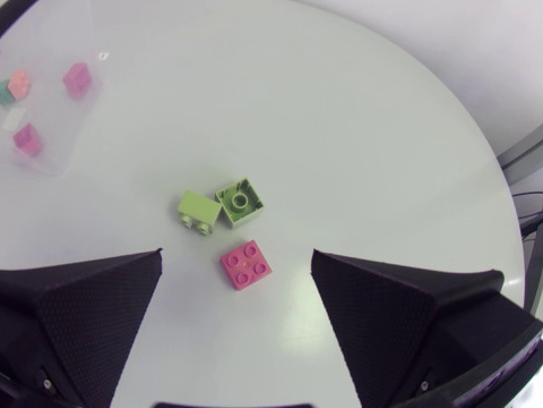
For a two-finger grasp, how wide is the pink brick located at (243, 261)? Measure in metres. 0.033
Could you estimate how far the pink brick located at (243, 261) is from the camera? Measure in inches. 7.9
